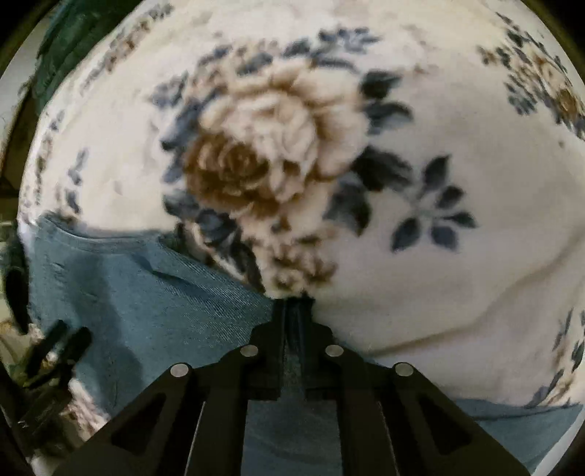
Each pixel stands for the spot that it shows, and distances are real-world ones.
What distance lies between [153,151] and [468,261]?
19.8cm

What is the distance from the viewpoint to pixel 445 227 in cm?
8.7

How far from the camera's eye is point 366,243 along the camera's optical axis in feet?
0.319

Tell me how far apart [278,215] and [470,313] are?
112 millimetres

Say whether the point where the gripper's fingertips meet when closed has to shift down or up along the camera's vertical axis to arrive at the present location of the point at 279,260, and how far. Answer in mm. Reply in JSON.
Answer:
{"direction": "up", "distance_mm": 31}

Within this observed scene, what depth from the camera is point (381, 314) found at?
9.7cm

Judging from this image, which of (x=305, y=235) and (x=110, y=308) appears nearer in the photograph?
(x=305, y=235)

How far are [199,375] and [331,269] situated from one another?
7.2 cm

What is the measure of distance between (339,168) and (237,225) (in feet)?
0.185

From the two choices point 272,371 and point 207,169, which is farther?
point 207,169

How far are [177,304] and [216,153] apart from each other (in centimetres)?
8.7

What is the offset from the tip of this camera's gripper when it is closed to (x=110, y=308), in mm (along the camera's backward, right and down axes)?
(-6, -144, 12)

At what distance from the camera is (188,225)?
0.118 m

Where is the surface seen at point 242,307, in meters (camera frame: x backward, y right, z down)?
(-0.105, -0.022, 0.028)

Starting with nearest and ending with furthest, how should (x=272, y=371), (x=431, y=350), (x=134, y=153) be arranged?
(x=272, y=371)
(x=431, y=350)
(x=134, y=153)

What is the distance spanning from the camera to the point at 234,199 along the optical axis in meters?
0.110

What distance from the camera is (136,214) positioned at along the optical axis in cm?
12.9

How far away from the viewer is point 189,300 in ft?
0.366

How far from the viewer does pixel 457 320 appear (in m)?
0.087

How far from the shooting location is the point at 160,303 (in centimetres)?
11.8

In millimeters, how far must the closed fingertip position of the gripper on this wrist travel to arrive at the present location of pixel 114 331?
147

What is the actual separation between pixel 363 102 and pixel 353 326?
11.1 cm

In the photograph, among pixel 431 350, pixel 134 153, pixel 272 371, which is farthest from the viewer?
pixel 134 153

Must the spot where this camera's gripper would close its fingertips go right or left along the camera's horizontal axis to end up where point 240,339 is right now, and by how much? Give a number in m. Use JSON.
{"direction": "left", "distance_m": 0.026}

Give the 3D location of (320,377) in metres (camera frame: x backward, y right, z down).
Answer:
(-0.068, 0.011, 0.044)

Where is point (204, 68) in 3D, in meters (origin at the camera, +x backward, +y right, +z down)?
(-0.114, -0.059, -0.128)
